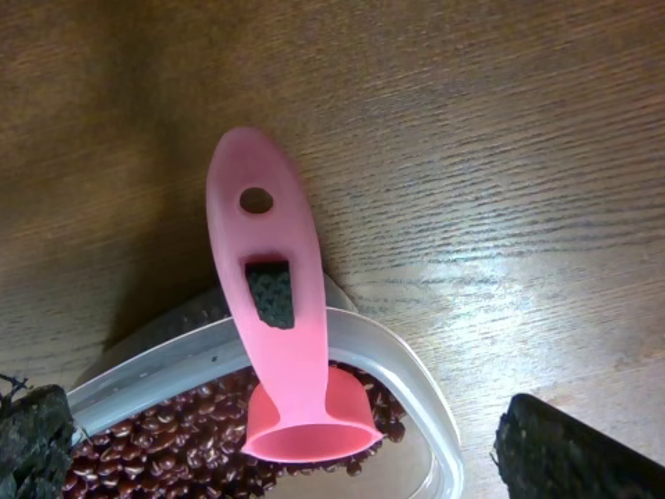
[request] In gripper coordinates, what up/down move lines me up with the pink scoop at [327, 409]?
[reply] 1.1 inches down
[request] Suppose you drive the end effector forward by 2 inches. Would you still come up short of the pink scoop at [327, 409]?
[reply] nope
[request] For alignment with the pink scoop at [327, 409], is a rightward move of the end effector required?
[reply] yep
